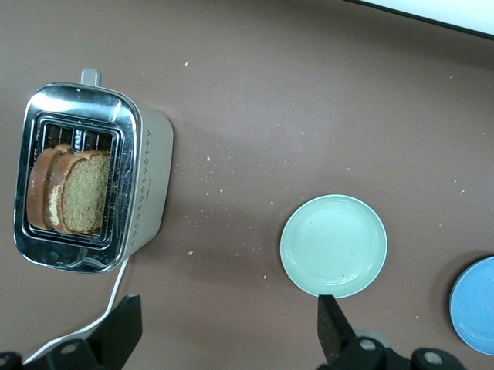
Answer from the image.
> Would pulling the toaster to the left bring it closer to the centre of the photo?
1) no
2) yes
1
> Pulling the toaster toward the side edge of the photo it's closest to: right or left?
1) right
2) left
2
